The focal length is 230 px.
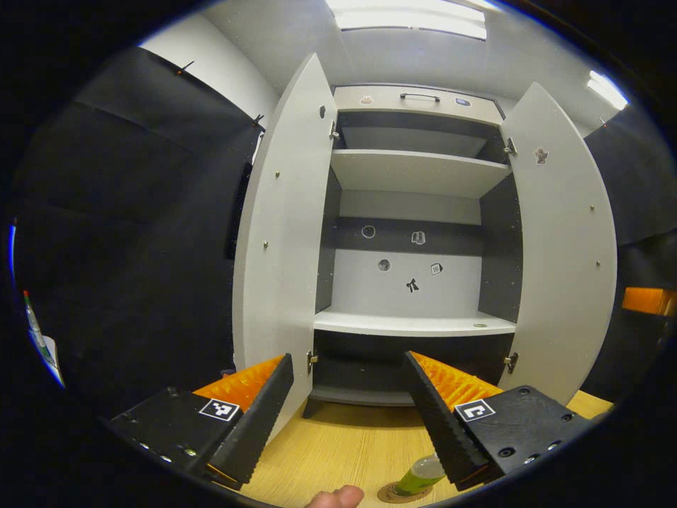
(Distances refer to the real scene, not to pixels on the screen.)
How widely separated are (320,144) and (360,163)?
0.16 m

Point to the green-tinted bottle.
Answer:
(419, 474)

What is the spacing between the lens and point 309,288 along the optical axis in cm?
39.0

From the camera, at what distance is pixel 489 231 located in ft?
1.84

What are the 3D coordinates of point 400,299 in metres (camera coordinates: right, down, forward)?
(0.190, 0.158, 0.657)

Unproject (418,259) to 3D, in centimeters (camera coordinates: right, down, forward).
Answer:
(24.3, 1.8, 65.4)

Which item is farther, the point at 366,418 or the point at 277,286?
the point at 366,418

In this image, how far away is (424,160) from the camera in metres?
0.47

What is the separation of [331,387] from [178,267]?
685mm

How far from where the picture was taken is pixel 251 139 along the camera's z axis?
3.360 feet

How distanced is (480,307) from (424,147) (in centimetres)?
60.9

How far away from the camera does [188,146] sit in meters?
0.65

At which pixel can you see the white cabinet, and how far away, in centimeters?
[417,233], 65.8 centimeters

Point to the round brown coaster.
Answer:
(393,494)

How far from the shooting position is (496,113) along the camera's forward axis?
39.7cm

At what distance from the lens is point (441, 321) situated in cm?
50.0

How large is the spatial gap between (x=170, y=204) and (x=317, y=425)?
926 millimetres

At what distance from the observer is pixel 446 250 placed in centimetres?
64.0

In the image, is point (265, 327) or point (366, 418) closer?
point (265, 327)

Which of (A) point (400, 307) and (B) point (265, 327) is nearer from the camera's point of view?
(B) point (265, 327)
